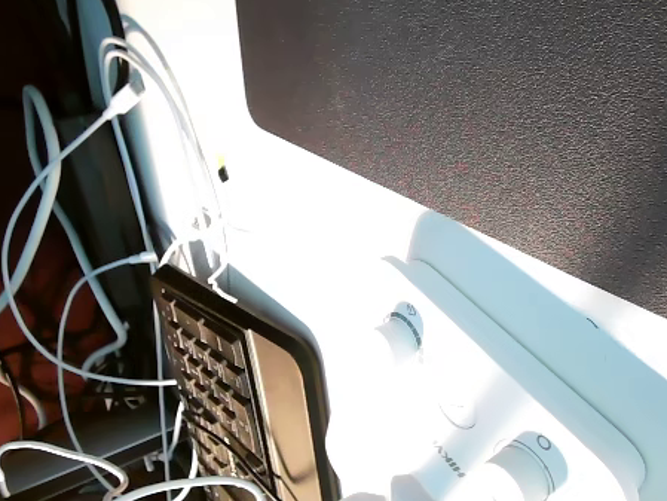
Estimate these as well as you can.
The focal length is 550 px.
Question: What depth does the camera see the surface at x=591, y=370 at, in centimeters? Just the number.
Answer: 11.0

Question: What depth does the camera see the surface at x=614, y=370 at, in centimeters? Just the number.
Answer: 10.4

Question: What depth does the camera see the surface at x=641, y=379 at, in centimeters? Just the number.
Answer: 9.9

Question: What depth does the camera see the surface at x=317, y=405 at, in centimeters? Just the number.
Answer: 21.5

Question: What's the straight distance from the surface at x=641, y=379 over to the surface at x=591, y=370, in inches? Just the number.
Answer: 0.4

